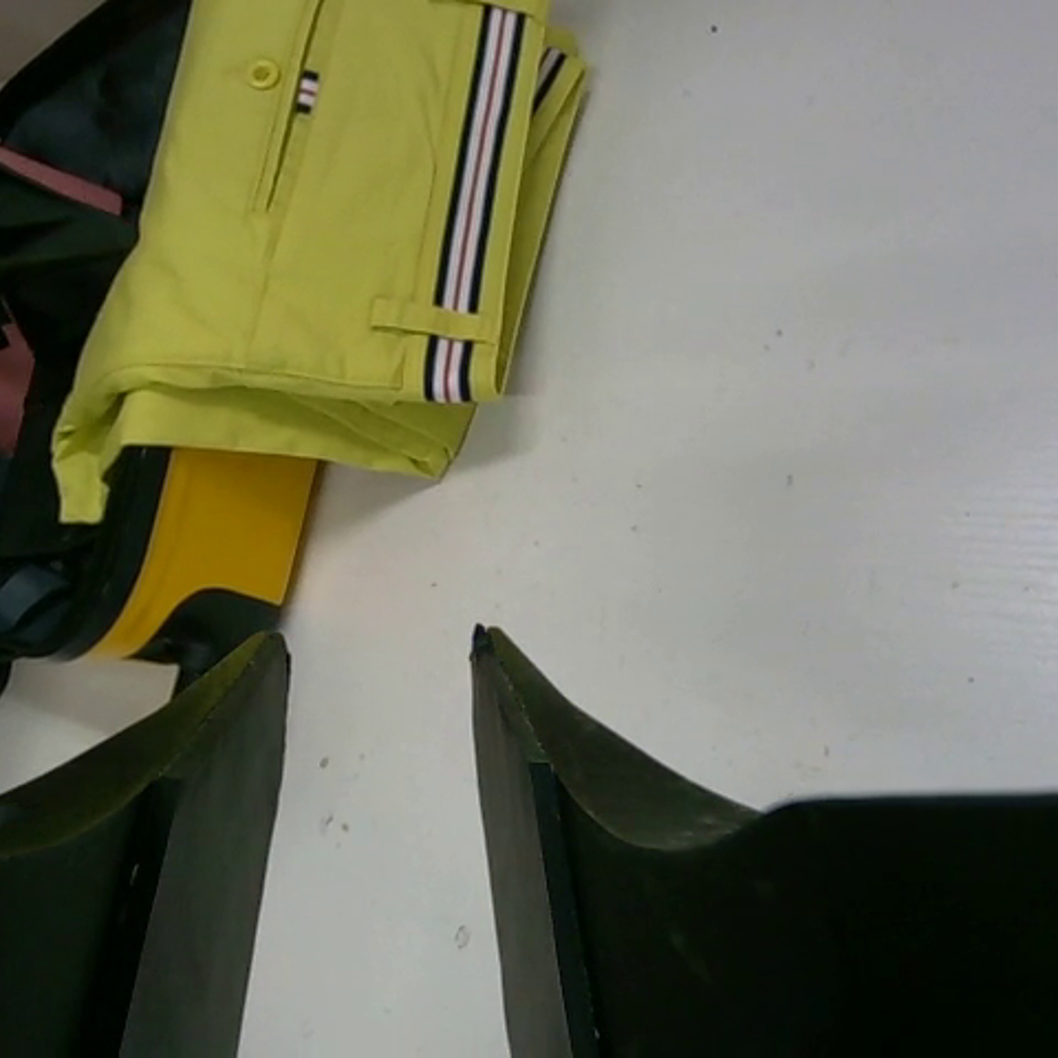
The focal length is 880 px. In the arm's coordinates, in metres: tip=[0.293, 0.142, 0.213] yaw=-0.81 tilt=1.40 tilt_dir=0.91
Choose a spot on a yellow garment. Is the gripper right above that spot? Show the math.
Yellow garment: pixel (320, 296)
Where the gripper would land: (777, 796)
Gap right in the picture: about -0.111 m
Gap up in the picture: about 0.202 m
Picture right, in the arm's axes = (cos(yaw), sin(yaw)) = (cos(-0.81), sin(-0.81)) = (0.689, -0.724)
Picture up, in the arm's axes = (-sin(yaw), cos(yaw)) = (0.724, 0.689)
Move = gap right * picture right + gap up * picture up = -0.111 * (0.689, -0.724) + 0.202 * (0.724, 0.689) = (0.070, 0.220) m
Target = tip + move = (0.293, 0.142) + (0.070, 0.220) = (0.363, 0.362) m
Length of the move = sqrt(0.070^2 + 0.220^2) = 0.231 m
Lined up (within 0.02 m)? 0.231 >= 0.02, so no
